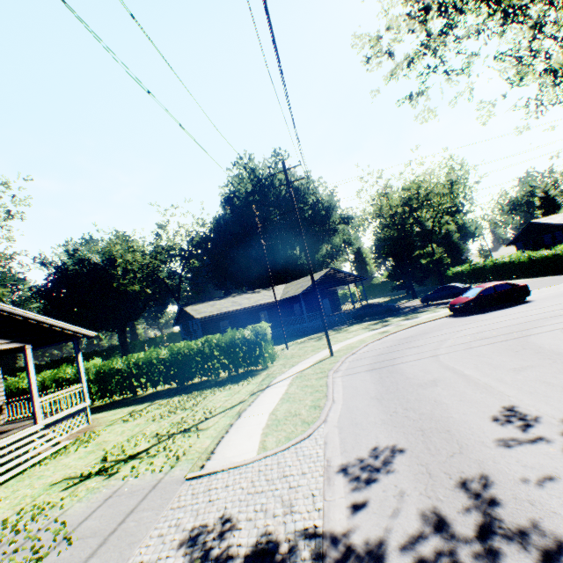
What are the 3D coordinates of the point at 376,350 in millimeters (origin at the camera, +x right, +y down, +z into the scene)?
(5110, 3731, 15211)

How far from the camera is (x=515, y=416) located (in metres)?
6.01

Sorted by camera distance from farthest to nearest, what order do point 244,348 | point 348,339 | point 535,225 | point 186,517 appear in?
point 535,225 → point 348,339 → point 244,348 → point 186,517

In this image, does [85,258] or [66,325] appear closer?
[66,325]

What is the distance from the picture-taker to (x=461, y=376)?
351 inches

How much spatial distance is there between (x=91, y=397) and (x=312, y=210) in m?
47.5

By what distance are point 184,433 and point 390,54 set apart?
64.1 feet

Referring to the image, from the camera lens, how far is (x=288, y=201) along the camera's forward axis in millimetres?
53281

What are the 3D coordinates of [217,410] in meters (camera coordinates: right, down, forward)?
(-2.60, 5.26, 11.49)

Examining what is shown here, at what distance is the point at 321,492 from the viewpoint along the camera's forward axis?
5.09 metres

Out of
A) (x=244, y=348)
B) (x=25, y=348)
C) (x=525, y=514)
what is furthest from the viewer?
(x=244, y=348)

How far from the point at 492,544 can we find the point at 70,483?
10.1 meters

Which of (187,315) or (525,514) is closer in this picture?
(525,514)

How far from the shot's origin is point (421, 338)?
15453mm

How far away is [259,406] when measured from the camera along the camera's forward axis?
1035 cm

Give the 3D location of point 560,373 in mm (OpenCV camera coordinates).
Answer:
(7438, 2448, 7496)

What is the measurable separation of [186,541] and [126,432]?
8.54 m

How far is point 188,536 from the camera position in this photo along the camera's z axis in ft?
15.8

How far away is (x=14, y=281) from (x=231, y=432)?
101972 millimetres

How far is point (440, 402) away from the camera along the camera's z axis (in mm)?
7473

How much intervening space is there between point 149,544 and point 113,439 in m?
7.70

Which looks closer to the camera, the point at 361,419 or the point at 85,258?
the point at 361,419

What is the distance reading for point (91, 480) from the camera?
789cm
